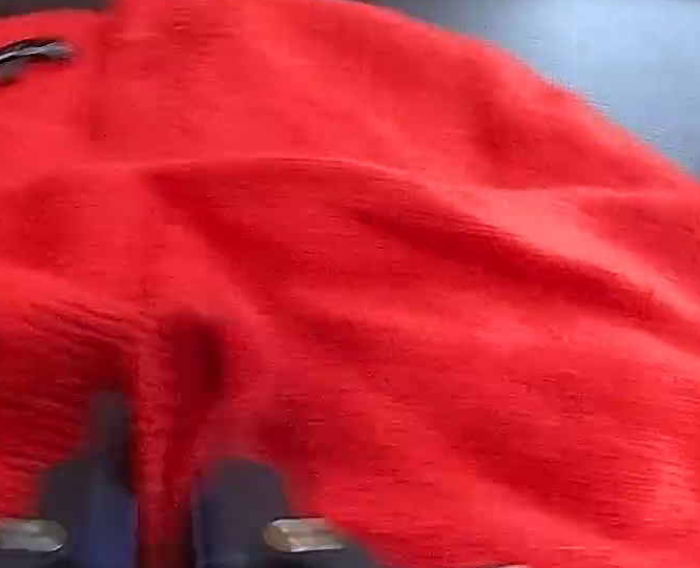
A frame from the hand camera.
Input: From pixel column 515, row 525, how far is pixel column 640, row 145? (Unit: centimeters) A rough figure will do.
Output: Just about 12 cm.
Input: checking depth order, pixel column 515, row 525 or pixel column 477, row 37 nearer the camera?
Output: Pixel column 515, row 525, I think.
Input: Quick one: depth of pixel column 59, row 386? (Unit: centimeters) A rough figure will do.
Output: Its depth is about 13 cm.
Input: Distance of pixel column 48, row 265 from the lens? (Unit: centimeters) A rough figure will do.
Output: Approximately 14 cm.
